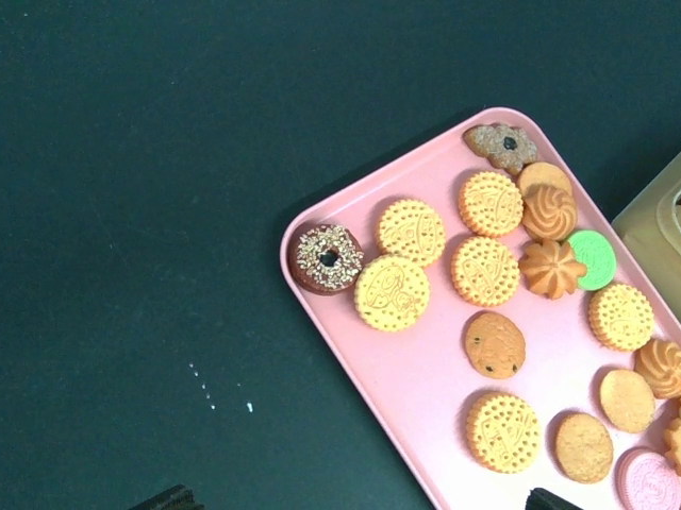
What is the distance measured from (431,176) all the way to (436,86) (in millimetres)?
76

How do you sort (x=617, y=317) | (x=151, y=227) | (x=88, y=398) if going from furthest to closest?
(x=617, y=317) > (x=151, y=227) > (x=88, y=398)

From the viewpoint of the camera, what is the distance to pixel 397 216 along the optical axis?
0.977ft

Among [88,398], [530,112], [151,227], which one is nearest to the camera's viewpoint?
[88,398]

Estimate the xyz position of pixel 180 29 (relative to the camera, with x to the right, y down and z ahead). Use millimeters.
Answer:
(-109, -154, 319)

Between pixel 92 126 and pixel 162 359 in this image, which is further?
pixel 92 126

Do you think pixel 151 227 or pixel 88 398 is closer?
pixel 88 398

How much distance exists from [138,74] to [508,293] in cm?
27.9

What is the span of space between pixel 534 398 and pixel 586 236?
121 mm

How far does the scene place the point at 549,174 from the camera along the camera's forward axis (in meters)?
0.326

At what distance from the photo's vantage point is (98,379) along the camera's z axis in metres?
0.257

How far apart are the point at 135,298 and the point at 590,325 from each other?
0.972ft

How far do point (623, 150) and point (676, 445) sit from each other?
223 mm

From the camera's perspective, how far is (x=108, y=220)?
0.279m

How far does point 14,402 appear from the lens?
0.247m

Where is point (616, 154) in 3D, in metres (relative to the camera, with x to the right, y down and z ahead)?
(0.222, -0.081, 0.361)

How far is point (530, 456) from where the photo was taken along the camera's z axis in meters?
0.276

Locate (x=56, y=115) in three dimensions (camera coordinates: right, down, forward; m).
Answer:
(-0.173, -0.086, 0.289)

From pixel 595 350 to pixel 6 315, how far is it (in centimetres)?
36.3

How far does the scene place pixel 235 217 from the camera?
293 mm

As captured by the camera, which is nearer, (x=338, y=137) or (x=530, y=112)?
(x=338, y=137)

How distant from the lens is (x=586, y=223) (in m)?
0.331

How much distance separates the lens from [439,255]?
30.7cm
